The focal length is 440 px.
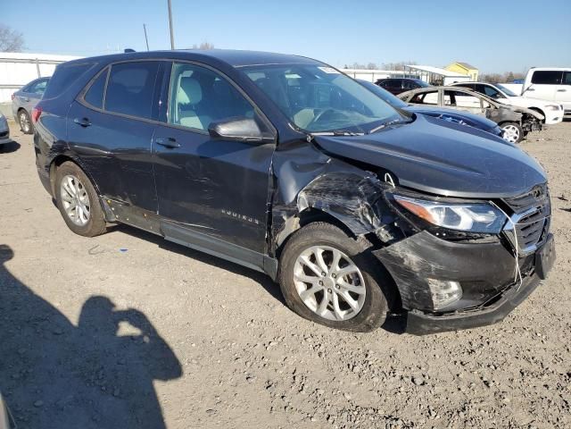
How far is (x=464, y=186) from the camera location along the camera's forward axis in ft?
8.40

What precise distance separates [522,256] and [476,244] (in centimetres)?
36

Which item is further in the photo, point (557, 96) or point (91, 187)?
point (557, 96)

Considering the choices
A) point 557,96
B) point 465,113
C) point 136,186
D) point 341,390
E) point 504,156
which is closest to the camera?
point 341,390

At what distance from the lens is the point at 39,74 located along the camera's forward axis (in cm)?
1964

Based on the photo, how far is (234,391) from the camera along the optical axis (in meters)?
2.57

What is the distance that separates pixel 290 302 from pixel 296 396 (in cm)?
80

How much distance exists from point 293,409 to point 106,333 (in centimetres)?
147

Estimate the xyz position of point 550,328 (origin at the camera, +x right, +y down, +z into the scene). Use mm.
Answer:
(1851, 796, 3107)

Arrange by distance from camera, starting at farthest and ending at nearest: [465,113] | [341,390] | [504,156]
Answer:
[465,113] > [504,156] > [341,390]

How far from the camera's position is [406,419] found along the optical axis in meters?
2.36

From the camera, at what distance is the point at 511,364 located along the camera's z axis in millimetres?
2766

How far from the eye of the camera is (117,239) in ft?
15.8

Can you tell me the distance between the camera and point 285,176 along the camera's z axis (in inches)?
118

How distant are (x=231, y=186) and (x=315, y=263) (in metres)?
0.83

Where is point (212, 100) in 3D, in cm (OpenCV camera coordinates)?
(-57, -89, 348)

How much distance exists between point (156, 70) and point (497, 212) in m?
2.91

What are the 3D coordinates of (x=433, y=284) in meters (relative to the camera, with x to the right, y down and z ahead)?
(0.86, 0.41, 2.59)

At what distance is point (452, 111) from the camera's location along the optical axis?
8.66 m

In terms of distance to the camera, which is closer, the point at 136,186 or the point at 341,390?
the point at 341,390

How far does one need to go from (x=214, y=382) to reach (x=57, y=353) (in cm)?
109

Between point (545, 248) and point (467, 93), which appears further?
point (467, 93)

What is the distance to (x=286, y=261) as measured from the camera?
3109mm
